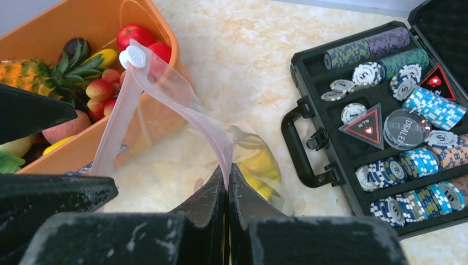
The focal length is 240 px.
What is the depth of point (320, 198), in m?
0.396
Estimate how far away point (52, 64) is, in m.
0.479
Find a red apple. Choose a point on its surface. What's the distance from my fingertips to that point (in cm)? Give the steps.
Where the fingertips would meet: at (227, 167), depth ≈ 14.9 cm
Red apple: at (133, 31), depth ≈ 46.7 cm
Forward = object depth − fingertip depth = 46.7 − 14.9 = 31.8 cm
Right of the fingertips ≈ -19.4 cm
Down from the fingertips ≈ -22.2 cm
Straight-line distance = √(forward² + right² + down²) = √(31.8² + (-19.4)² + (-22.2)²) = 43.4 cm
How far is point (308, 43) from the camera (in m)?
0.502
